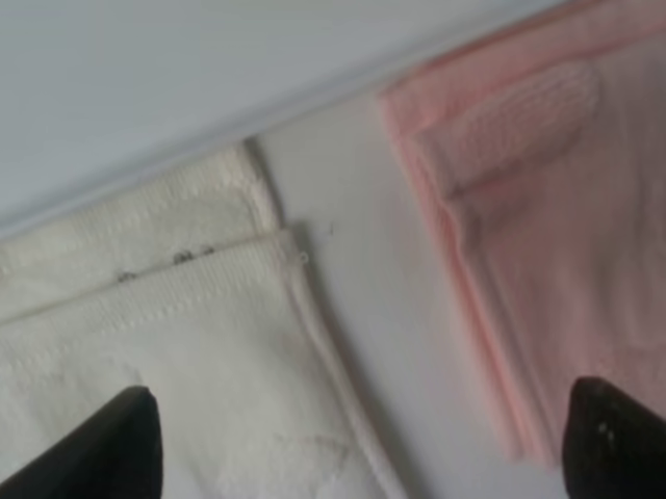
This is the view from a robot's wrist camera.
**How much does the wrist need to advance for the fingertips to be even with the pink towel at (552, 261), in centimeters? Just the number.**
6.3

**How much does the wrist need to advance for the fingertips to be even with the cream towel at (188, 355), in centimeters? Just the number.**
5.0

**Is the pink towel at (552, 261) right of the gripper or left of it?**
right

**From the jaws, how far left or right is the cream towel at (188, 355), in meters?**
left: 0.045

